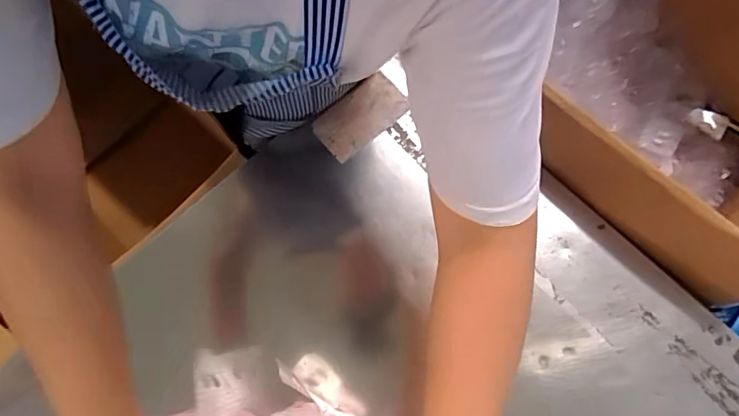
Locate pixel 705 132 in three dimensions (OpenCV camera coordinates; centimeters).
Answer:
(56.0, -12.6, 77.2)

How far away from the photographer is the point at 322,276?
85.9 centimetres

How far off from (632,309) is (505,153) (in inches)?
14.39

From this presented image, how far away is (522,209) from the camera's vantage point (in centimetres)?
31.8

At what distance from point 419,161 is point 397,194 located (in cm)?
5.2

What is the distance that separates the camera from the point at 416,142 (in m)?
0.609

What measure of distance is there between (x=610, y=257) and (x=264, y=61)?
459 millimetres

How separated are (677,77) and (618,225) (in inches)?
15.85

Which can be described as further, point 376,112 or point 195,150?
point 195,150

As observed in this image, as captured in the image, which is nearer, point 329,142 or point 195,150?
point 329,142

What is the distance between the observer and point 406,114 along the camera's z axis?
0.618 meters

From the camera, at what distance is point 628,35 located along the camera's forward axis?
78.1 cm

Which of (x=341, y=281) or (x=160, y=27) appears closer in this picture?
(x=160, y=27)

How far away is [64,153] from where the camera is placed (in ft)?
1.078

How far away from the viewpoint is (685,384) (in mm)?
517

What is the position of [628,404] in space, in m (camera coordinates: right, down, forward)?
(0.289, 0.219, 0.517)

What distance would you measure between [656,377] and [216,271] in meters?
0.626

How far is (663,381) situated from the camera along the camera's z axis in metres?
0.519

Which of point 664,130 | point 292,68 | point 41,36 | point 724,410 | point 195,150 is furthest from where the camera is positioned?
point 195,150

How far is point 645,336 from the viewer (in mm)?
535

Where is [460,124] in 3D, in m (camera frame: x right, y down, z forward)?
(0.055, -0.051, 0.282)

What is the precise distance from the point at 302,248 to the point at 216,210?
17.0cm

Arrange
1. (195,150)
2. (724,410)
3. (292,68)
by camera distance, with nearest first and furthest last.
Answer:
(292,68) < (724,410) < (195,150)
